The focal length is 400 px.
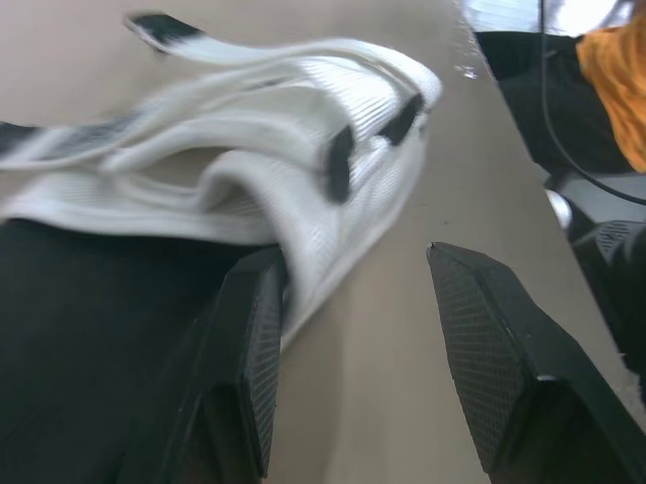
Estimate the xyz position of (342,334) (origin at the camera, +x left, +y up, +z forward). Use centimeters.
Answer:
(-0.5, -3.0, 12.3)

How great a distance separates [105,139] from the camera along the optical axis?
6.24 inches

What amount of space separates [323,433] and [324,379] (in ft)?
0.048

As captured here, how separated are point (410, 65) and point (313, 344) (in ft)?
0.345

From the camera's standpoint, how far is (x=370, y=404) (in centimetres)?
11.2

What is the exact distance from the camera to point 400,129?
0.516 ft

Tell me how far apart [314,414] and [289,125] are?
0.081 metres

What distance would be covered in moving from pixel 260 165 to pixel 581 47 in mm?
1028

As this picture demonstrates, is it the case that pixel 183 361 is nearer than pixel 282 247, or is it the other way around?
pixel 183 361

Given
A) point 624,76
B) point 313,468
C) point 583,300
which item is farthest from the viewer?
point 624,76

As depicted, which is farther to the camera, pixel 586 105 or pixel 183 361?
pixel 586 105

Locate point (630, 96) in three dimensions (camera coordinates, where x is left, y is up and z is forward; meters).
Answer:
(-0.618, 0.290, 0.796)

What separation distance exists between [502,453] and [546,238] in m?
0.125

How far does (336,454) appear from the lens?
0.104m

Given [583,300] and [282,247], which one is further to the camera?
[583,300]

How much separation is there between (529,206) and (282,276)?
13.2 cm

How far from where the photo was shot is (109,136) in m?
0.159

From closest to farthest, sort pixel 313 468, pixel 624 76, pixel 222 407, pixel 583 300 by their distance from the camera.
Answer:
pixel 222 407 → pixel 313 468 → pixel 583 300 → pixel 624 76

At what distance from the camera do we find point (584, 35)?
0.869 m

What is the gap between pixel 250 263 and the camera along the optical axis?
88 mm

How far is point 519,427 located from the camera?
0.062 m

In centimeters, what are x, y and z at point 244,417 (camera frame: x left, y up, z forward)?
(1.3, -2.9, 6.3)

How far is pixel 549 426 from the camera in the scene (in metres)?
0.059
